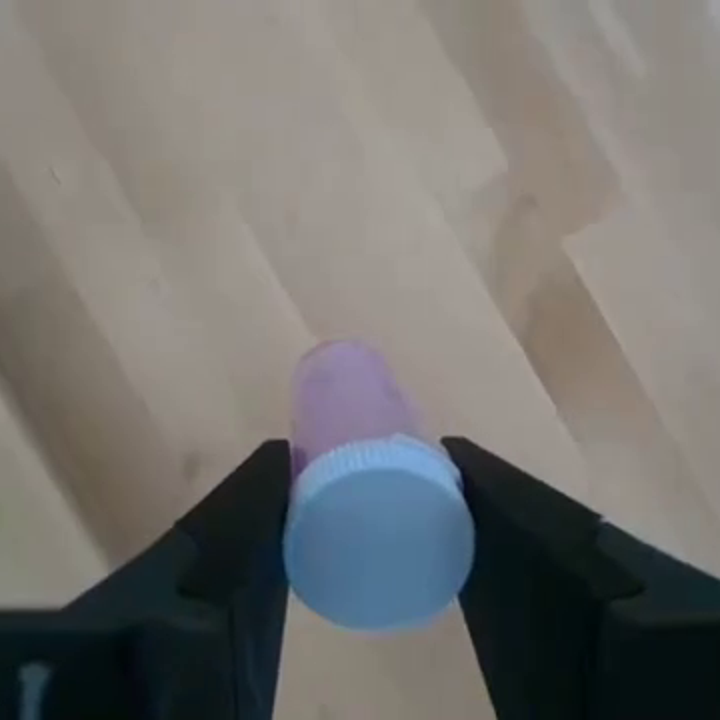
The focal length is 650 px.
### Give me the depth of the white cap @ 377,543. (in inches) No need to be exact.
3 inches.

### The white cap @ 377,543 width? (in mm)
25 millimeters.

